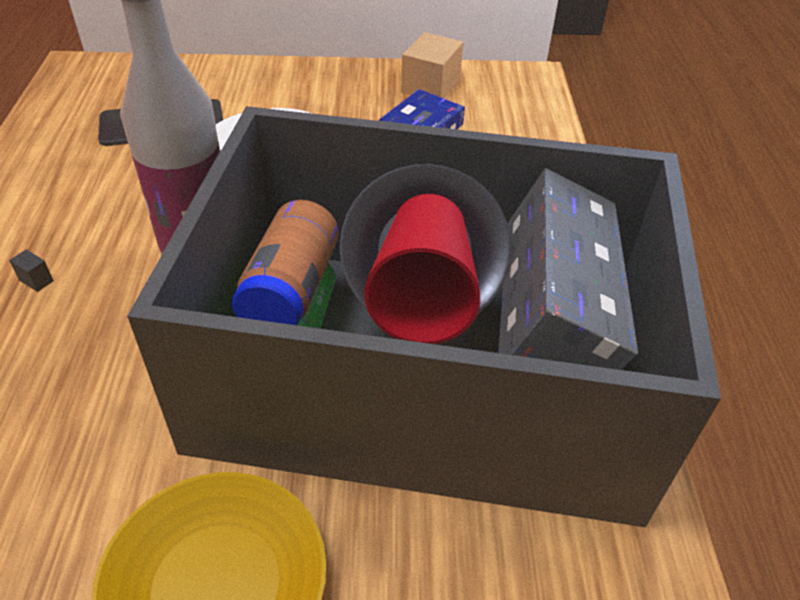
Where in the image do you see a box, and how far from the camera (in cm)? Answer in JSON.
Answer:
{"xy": [566, 279], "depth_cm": 51.1}

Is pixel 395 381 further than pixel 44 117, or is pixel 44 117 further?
pixel 44 117

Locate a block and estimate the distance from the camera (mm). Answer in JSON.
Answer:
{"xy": [31, 270], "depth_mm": 706}

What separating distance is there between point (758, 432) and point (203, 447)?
1.293 m

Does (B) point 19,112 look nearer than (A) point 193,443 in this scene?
No

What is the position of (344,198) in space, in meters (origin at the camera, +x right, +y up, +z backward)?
(-0.053, 0.098, -0.700)

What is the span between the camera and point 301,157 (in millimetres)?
673

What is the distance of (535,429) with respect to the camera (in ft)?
1.633

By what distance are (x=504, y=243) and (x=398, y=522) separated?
23.8 cm

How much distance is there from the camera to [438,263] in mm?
596

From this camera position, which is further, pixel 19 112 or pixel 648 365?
pixel 19 112

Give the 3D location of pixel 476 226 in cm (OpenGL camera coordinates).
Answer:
(6.4, 6.2, -61.0)

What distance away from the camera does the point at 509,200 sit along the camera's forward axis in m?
0.671

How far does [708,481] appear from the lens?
1.422 m

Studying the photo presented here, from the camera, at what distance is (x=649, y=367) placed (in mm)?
574

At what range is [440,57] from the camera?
3.135 ft

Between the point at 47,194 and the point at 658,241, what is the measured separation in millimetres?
660

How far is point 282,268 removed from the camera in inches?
22.69

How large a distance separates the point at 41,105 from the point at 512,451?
2.591 ft
